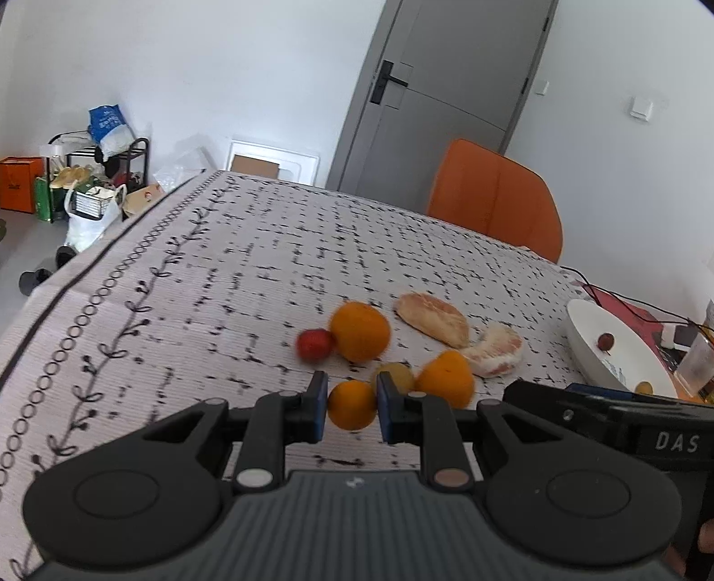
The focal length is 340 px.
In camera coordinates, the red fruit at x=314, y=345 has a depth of 20.0cm.
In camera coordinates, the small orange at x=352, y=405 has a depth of 12.8cm.
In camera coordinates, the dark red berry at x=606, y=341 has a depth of 33.8cm.
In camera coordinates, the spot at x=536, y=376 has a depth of 27.0cm.
